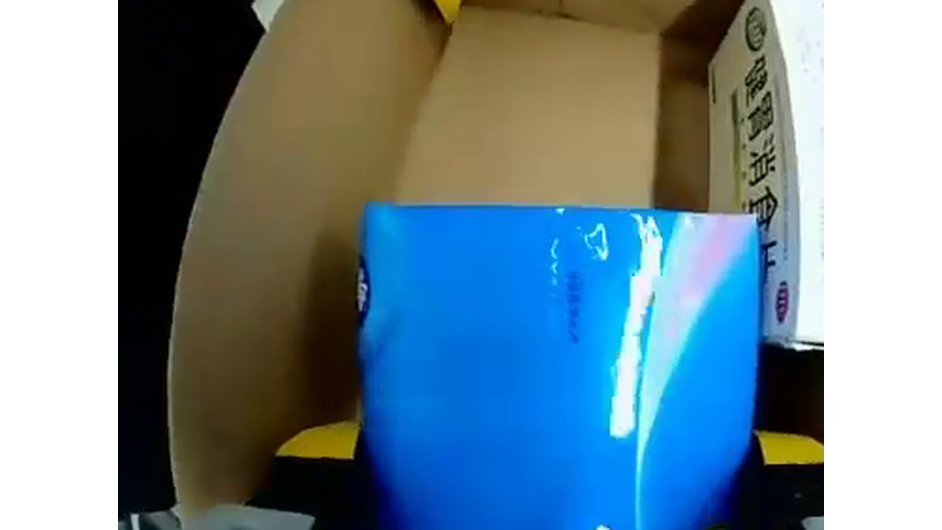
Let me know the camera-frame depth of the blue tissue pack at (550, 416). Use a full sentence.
Along the camera's viewing axis, the blue tissue pack at (550, 416) is 7.3 centimetres out.
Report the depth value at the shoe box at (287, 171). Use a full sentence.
The shoe box at (287, 171) has a depth from the camera of 8.9 centimetres.
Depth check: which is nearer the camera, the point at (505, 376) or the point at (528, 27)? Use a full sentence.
Of the point at (505, 376) and the point at (528, 27), the camera is closer to the point at (505, 376).
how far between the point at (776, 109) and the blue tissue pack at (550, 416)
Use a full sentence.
The point at (776, 109) and the blue tissue pack at (550, 416) are 9.4 centimetres apart.
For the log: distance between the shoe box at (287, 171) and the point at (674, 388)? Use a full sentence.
From the shoe box at (287, 171) to the point at (674, 388) it is 10.1 centimetres.
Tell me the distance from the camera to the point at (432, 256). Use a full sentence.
In this image, the depth of the point at (432, 256) is roughly 8.2 centimetres.
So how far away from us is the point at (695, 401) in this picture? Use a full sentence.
In this image, the depth of the point at (695, 401) is roughly 7.1 centimetres.
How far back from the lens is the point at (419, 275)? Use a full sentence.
The distance between the lens and the point at (419, 275) is 8.2 centimetres.
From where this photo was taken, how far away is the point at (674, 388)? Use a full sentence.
From the viewpoint of this photo, the point at (674, 388) is 7.2 centimetres away.
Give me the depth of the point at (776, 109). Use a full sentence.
Along the camera's viewing axis, the point at (776, 109) is 7.4 centimetres out.
